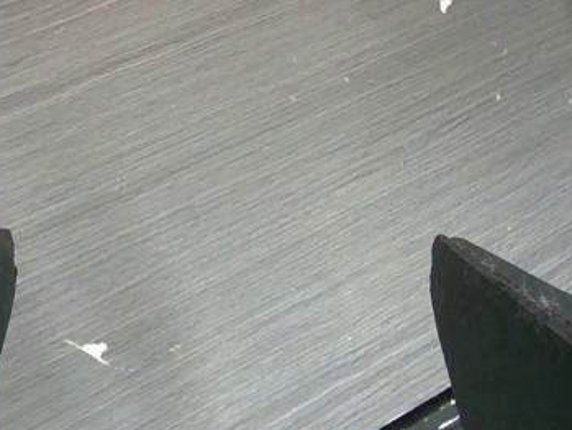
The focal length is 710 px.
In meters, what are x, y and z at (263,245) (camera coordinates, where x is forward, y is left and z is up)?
(0.371, 0.013, -0.015)

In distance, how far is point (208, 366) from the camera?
0.35 metres

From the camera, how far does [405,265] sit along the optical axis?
1.290ft

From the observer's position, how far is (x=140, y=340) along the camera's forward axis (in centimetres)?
34.7

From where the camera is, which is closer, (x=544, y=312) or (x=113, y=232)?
(x=544, y=312)

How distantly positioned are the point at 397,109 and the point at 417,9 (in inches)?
2.55

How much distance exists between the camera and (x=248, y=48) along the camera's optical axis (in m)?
0.39

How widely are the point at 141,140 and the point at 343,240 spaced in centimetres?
11.9

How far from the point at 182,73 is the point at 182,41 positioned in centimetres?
1.8

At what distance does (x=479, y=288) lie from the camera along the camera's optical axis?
0.410 feet

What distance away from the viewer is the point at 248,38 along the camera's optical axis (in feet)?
1.26

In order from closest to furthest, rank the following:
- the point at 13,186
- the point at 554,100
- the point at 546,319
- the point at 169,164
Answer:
the point at 546,319 < the point at 13,186 < the point at 169,164 < the point at 554,100

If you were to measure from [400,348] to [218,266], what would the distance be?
107 mm

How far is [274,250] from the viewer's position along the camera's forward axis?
1.223 feet

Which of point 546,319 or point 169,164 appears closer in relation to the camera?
point 546,319

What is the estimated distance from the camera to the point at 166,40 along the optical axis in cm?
37.2

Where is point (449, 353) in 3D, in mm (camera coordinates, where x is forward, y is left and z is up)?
(142, -31, -27)

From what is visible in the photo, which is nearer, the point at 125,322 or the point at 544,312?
the point at 544,312

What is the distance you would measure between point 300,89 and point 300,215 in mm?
70

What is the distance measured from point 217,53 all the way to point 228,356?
16.0 cm

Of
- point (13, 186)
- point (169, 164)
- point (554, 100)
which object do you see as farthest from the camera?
point (554, 100)

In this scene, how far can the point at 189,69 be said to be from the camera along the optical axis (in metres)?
0.37

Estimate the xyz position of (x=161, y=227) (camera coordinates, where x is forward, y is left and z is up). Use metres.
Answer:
(0.357, 0.064, -0.006)
